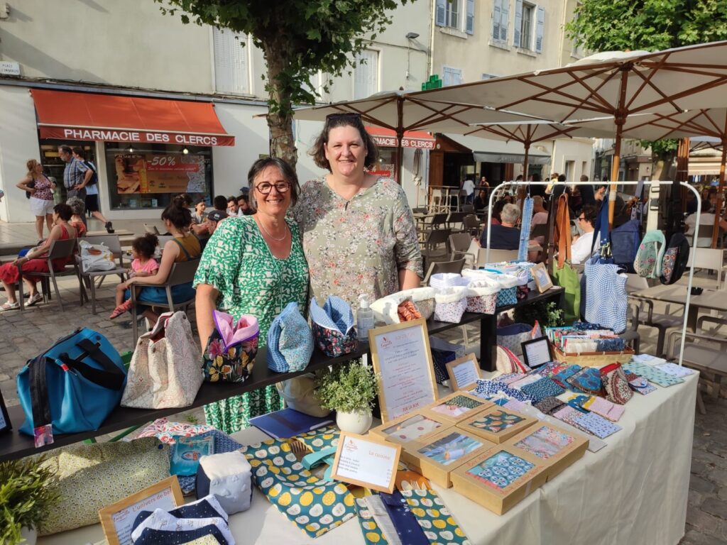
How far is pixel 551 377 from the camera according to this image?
2422 mm

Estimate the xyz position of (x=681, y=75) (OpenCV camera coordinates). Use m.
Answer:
(3.19, -1.98, 4.93)

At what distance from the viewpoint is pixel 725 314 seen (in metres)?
6.18

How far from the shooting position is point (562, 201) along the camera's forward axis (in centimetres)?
338

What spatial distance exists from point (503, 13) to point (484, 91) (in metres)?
16.3

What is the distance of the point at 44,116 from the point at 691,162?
17600mm

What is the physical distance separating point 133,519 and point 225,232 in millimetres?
1098

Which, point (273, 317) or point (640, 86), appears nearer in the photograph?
point (273, 317)

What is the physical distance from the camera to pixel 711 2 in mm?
10352

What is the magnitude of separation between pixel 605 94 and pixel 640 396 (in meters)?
4.81

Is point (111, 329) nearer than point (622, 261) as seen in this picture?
No

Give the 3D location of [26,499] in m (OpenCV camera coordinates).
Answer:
(-0.82, 0.56, 1.20)

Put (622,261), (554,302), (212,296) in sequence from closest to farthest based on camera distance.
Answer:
(212,296) < (554,302) < (622,261)

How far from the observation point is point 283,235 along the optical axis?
2189 mm

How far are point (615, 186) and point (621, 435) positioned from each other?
2.63 meters

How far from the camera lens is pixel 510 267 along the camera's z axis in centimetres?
284

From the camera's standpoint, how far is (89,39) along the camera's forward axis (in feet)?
38.9

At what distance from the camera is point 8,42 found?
1095 centimetres

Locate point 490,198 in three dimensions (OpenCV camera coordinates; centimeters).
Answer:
(95, -56, 367)

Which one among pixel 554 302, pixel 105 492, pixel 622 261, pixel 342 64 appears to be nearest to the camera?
pixel 105 492

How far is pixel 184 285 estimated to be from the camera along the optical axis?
5066 millimetres

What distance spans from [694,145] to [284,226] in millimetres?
14679

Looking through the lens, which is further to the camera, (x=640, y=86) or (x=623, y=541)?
(x=640, y=86)
